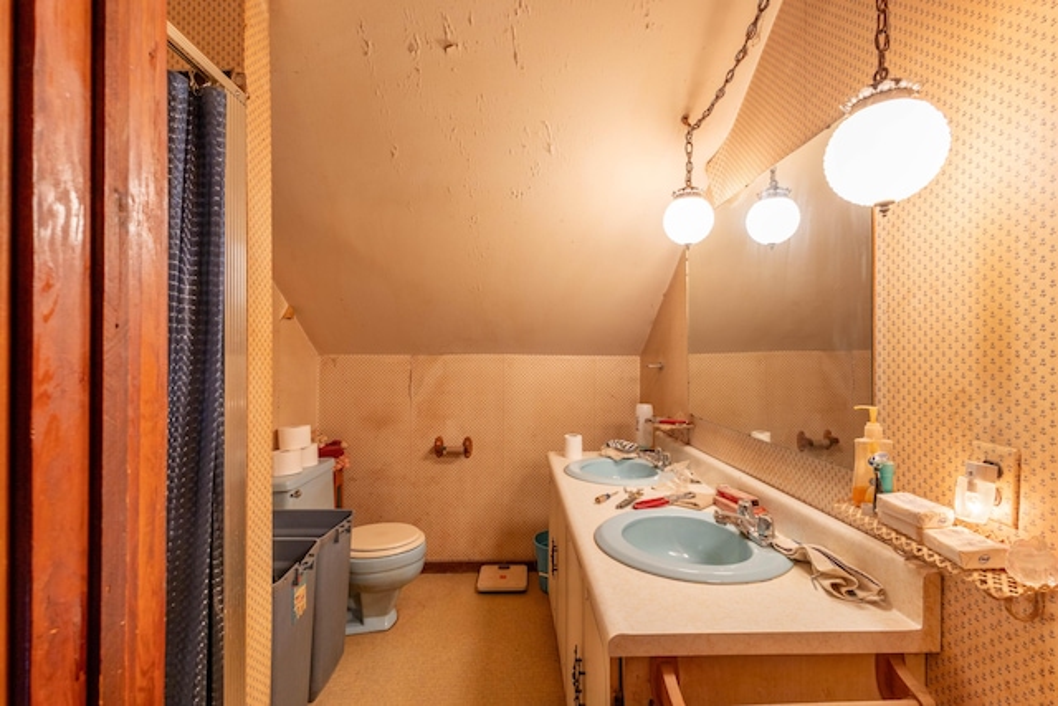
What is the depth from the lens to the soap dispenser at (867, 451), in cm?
99.8
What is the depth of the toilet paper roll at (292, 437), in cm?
225.4
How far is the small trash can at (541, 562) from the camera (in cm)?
258.8
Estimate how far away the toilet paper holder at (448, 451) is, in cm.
284.6
